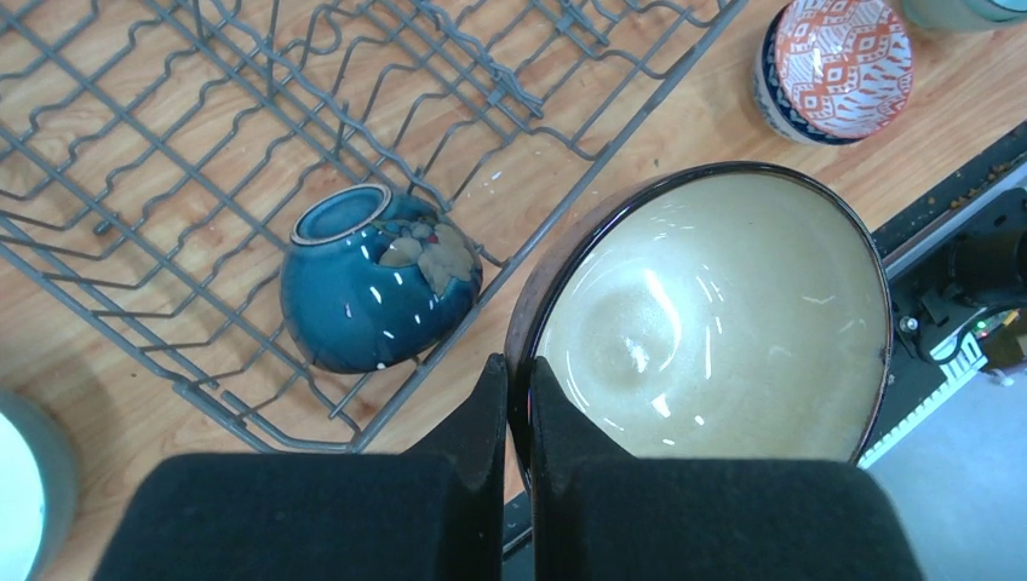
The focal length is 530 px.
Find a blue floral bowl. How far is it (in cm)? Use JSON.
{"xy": [383, 265], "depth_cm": 26.8}
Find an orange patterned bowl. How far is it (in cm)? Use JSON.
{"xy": [843, 51], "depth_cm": 42.4}
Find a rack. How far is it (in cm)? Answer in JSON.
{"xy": [119, 223], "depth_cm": 34.3}
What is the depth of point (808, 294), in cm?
17.9
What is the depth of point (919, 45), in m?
0.485
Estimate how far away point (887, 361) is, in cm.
17.0
